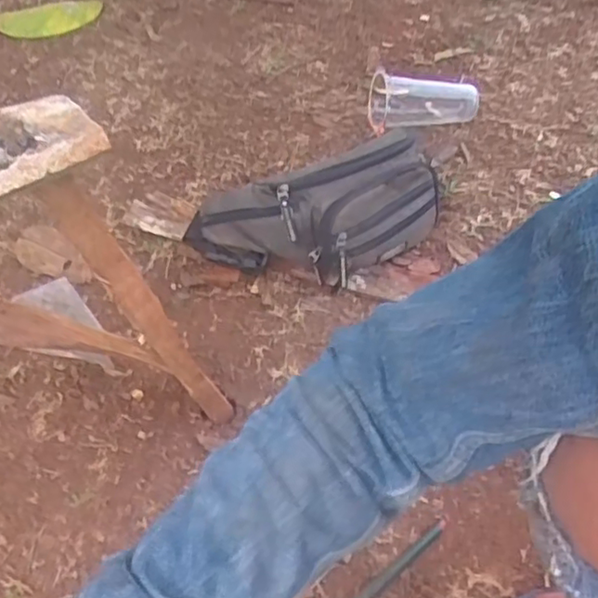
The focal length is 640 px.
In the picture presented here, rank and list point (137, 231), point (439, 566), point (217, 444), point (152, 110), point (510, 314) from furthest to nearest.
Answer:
1. point (152, 110)
2. point (137, 231)
3. point (217, 444)
4. point (439, 566)
5. point (510, 314)

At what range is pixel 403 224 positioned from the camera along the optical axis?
2.543 feet

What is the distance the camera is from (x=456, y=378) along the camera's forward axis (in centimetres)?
27.0

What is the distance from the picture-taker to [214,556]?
28.8cm

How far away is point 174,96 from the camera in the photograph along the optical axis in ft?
3.464

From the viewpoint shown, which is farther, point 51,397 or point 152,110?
point 152,110

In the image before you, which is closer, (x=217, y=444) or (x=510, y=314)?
(x=510, y=314)

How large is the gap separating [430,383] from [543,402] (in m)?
0.053

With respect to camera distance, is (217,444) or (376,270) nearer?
(217,444)

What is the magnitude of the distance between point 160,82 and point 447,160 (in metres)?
0.502

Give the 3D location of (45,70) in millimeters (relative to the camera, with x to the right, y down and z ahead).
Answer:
(-438, -395, 1098)

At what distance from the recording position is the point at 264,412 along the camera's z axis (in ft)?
1.119

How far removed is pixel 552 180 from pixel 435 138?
0.177 metres

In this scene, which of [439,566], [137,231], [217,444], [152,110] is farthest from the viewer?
[152,110]

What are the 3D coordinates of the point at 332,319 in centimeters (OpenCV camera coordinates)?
(4.1, 2.5, 76.0)

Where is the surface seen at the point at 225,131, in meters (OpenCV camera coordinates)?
(-0.114, -0.259, 0.984)

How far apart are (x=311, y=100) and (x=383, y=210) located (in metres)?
0.387

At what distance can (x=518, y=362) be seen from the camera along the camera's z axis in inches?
9.61

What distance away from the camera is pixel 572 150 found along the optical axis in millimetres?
942

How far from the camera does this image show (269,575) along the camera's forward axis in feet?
0.986

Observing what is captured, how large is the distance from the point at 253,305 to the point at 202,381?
6.68 inches

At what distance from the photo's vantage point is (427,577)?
1.894 feet

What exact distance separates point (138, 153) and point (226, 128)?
0.458 feet
